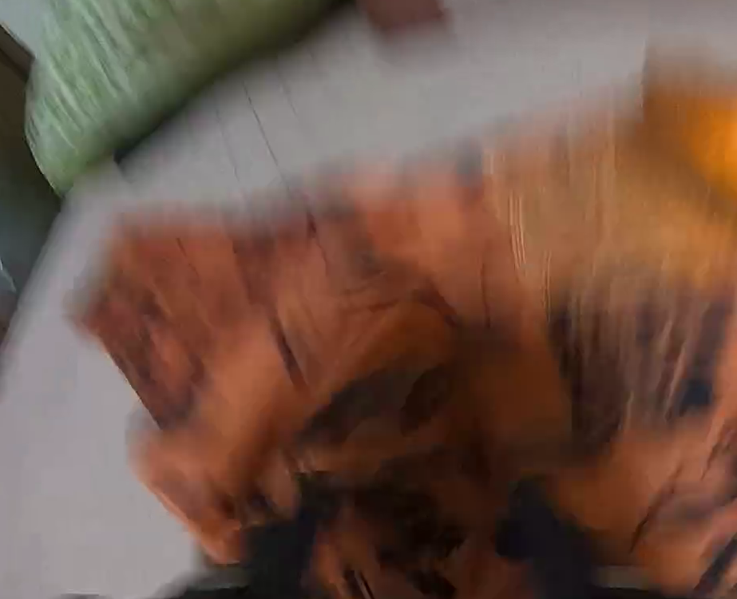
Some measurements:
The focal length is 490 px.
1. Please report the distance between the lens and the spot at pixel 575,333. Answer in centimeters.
16.9 cm
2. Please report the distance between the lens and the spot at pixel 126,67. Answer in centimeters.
38.3 cm
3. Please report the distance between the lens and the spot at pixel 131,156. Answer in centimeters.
54.9 cm
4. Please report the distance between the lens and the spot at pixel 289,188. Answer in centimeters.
35.4 cm
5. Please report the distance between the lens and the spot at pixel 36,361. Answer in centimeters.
49.1 cm
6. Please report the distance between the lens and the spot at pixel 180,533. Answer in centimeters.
22.7 cm
